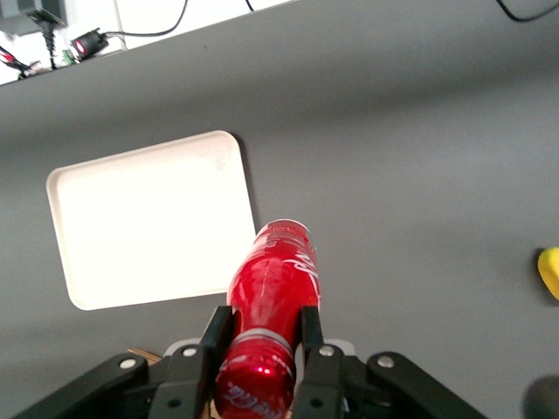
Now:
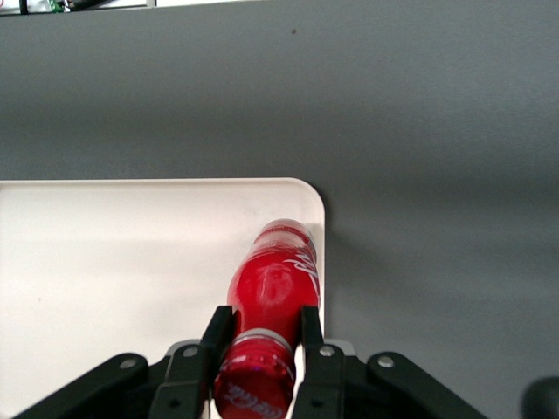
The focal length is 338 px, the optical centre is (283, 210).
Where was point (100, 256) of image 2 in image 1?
[117, 202]
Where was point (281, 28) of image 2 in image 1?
[192, 47]
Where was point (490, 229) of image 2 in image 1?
[330, 138]
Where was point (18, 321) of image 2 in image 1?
[80, 250]
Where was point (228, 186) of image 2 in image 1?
[180, 145]
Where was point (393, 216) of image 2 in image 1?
[275, 143]
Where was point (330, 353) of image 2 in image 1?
on the gripper
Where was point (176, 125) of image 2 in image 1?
[145, 116]
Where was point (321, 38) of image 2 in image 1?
[216, 48]
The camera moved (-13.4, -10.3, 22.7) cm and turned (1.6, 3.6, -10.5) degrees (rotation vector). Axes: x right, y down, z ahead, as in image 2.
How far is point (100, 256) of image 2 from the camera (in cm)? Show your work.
In image 1: (117, 202)
Lens distortion: small
Without the rotation = (117, 202) rotated by (-1.6, -3.6, 10.5) degrees = (94, 178)
Shift in y = 178 − 256 = -78 px
Pixels from centre = 178 − 210 = -32 px
Depth = (focal length × move down − pixels from centre × move ahead) / shift = (338 × (-10.3) − (-32) × 22.7) / (-78) = (-3481.4 − (-726.4)) / (-78) = -2755 / (-78) = 35.3 cm
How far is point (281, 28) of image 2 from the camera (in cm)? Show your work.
In image 1: (192, 47)
Lens distortion: small
Without the rotation = (192, 47) rotated by (-1.6, -3.6, 10.5) degrees = (201, 40)
Shift in x = 201 − 281 = -80 px
Pixels from centre = 201 − 283 = -82 px
Depth = (focal length × move right − pixels from centre × move ahead) / shift = (338 × (-13.4) − (-82) × 22.7) / (-80) = (-4529.2 − (-1861.4)) / (-80) = -2667.8 / (-80) = 33.3 cm
